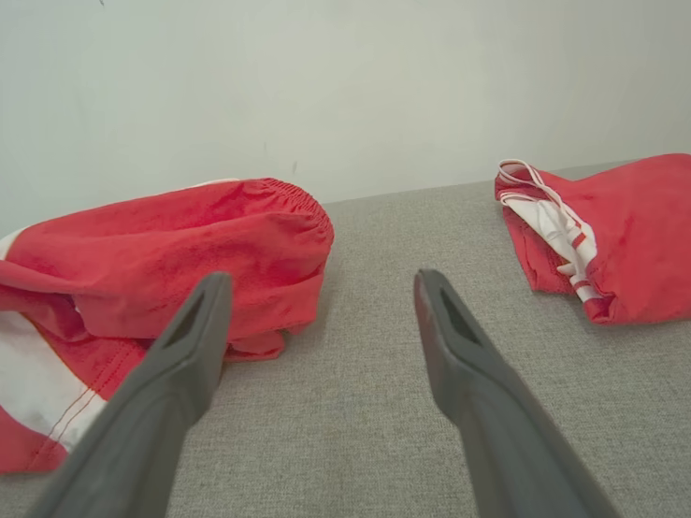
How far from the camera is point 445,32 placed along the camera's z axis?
543mm

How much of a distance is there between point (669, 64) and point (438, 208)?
37.8cm

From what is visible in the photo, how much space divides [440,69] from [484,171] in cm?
14.4

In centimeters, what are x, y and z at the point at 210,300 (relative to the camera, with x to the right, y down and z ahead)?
(-2.9, 0.9, 9.7)

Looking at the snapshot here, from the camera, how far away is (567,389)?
217 millimetres

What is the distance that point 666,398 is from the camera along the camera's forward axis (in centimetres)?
20.5

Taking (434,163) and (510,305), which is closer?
(510,305)

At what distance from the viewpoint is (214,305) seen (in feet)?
0.316

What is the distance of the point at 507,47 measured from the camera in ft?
1.790

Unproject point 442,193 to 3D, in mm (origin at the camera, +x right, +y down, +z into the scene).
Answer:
(97, -66, 458)

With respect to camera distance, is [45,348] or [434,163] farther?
[434,163]

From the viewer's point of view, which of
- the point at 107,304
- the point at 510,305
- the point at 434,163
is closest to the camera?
the point at 107,304

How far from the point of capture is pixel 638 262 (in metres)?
0.237

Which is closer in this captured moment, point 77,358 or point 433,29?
point 77,358

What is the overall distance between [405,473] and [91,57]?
0.628m

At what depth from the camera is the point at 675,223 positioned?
26.1 cm

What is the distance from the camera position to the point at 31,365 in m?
0.214

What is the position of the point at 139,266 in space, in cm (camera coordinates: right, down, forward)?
(-9.1, 0.3, 19.9)

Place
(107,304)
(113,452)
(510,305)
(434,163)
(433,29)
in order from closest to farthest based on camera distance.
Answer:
1. (113,452)
2. (107,304)
3. (510,305)
4. (433,29)
5. (434,163)

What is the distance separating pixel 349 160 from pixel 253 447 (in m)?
0.463

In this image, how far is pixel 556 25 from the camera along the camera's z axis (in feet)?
1.745

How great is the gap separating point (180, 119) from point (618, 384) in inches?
22.89

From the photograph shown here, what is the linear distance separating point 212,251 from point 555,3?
1.691ft
